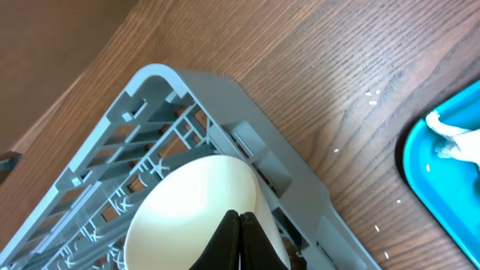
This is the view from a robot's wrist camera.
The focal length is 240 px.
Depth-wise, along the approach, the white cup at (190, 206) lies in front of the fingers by five centimetres.
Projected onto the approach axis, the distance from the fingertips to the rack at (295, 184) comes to eight centimetres.
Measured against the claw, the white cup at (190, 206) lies left.
